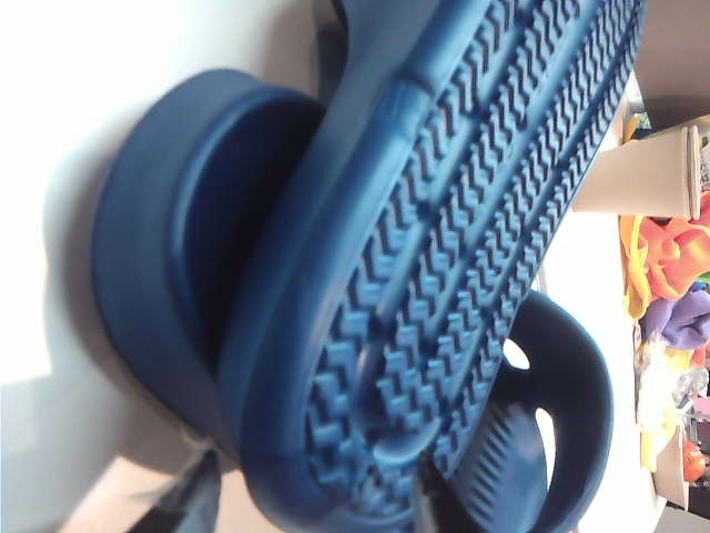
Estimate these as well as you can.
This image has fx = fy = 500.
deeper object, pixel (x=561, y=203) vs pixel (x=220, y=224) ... pixel (x=561, y=203)
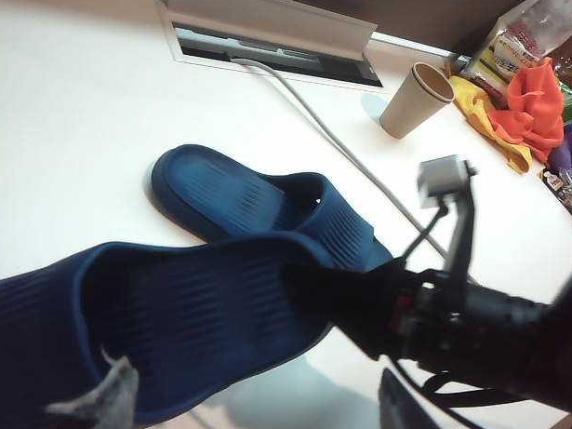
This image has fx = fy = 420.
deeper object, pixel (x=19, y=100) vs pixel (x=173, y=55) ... pixel (x=173, y=55)
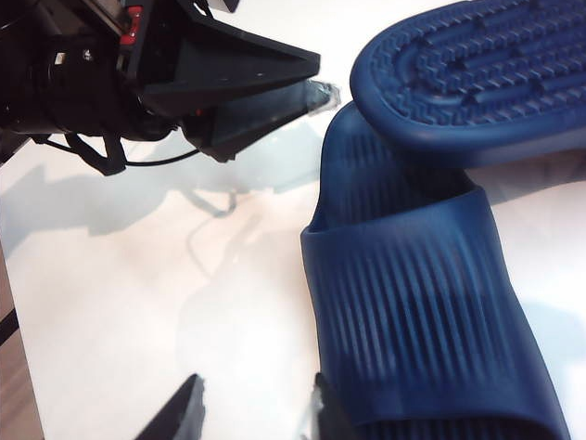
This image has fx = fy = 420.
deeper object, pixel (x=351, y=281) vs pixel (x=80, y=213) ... pixel (x=80, y=213)
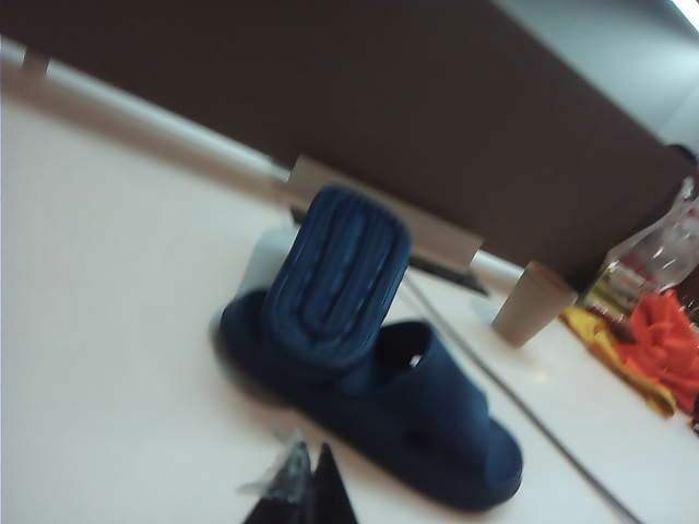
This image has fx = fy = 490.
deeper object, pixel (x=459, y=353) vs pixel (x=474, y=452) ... pixel (x=459, y=353)
